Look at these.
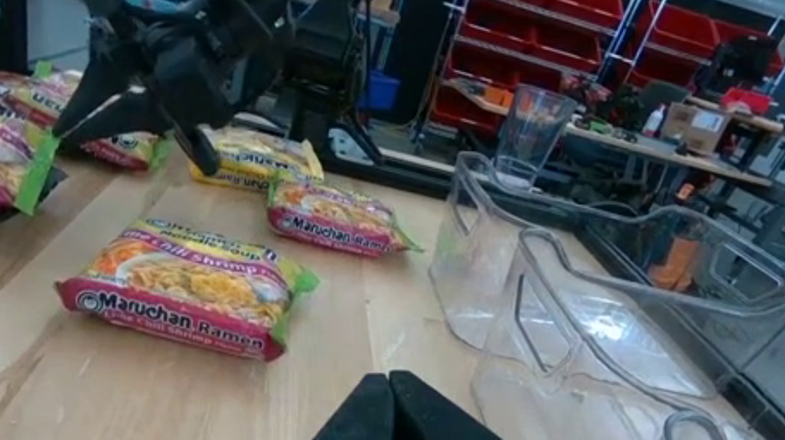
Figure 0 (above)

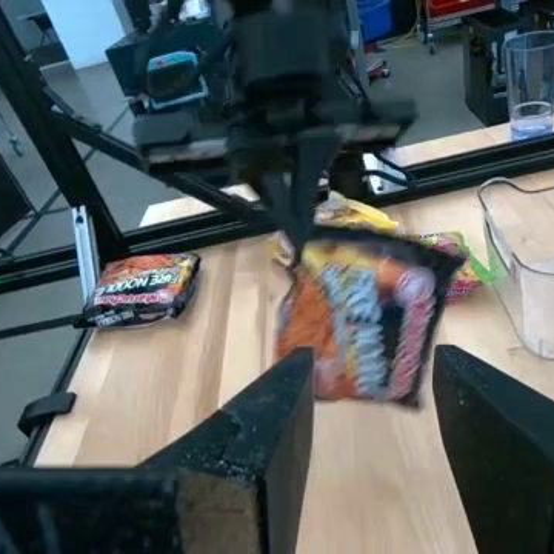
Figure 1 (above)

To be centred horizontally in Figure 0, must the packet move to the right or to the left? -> right
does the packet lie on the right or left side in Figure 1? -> left
